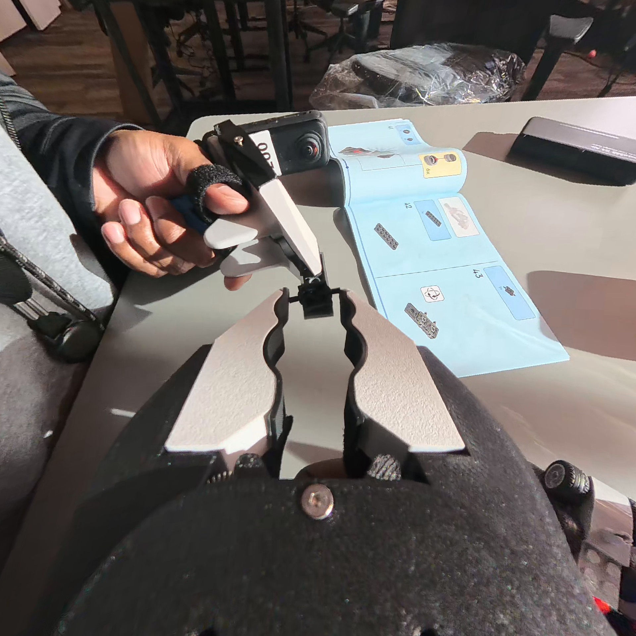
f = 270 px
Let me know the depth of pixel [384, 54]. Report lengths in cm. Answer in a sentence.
Along the camera's viewing axis, pixel [384, 54] is 79.3 centimeters out.
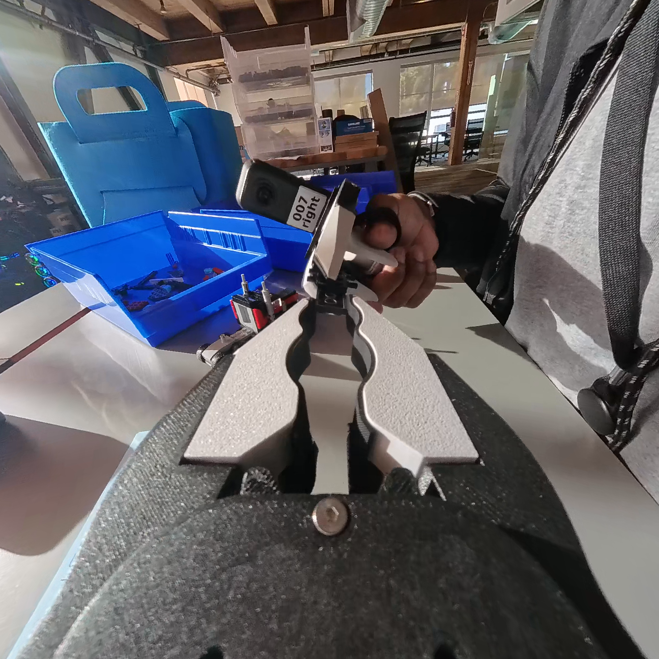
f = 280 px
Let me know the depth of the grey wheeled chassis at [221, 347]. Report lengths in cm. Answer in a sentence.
Along the camera's viewing axis, the grey wheeled chassis at [221, 347] is 28.7 centimeters out.
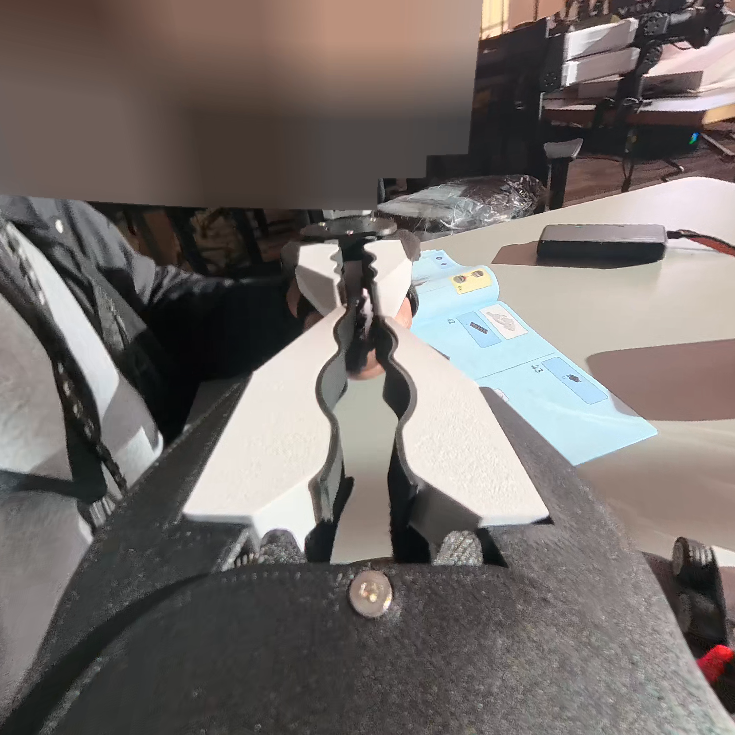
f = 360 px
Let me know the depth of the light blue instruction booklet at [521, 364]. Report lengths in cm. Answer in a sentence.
Along the camera's viewing axis, the light blue instruction booklet at [521, 364] is 30.9 centimeters out.
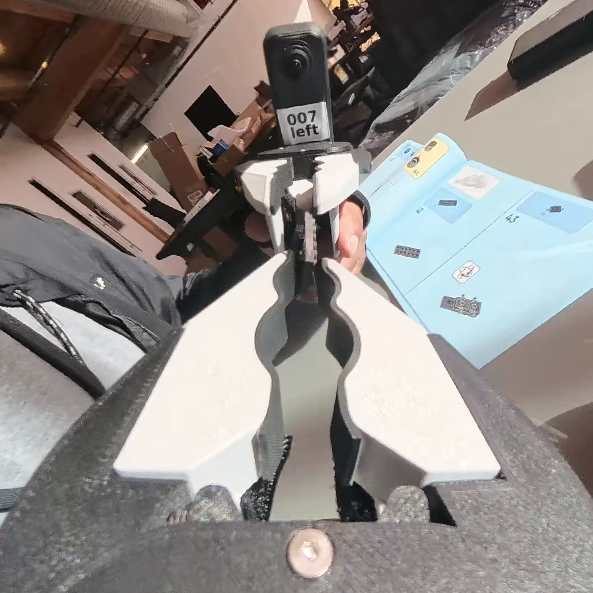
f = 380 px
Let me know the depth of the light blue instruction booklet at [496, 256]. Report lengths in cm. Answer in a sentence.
Along the camera's viewing axis, the light blue instruction booklet at [496, 256] is 24.4 centimeters out.
